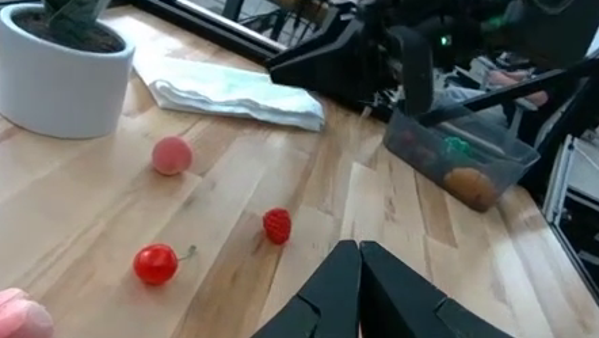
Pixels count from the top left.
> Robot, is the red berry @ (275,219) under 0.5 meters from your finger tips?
Yes.
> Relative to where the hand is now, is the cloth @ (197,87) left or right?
Left.
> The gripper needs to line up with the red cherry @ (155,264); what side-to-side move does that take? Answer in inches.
4.4 inches left.
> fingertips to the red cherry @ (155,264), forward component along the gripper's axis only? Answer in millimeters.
134 millimeters.
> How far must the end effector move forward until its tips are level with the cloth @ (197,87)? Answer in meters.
0.418 meters.
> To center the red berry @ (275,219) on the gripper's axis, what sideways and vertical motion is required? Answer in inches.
2.0 inches left, 3.5 inches down.
